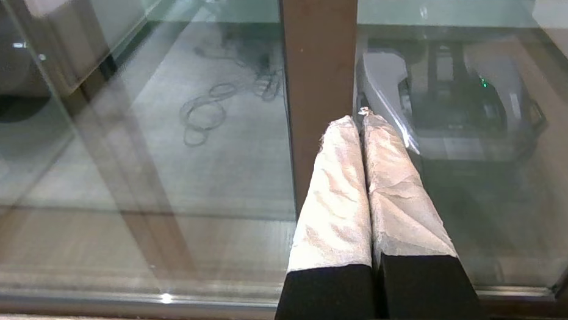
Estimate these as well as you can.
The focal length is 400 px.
**Question:** distance camera point column 564, row 273
Reply in plain English.
**Answer:** Around 34 inches.

**Question:** Which is at less depth: point column 171, row 281 or point column 272, row 88? Reply in plain English.
**Answer:** point column 272, row 88

**Question:** Work out which of point column 164, row 127 and point column 82, row 10 is closer to the camera. Reply in plain English.
**Answer:** The nearer one is point column 82, row 10.

**Question:** What is the distance between the camera and point column 559, row 231? Reply in plain English.
**Answer:** Its depth is about 29 inches.

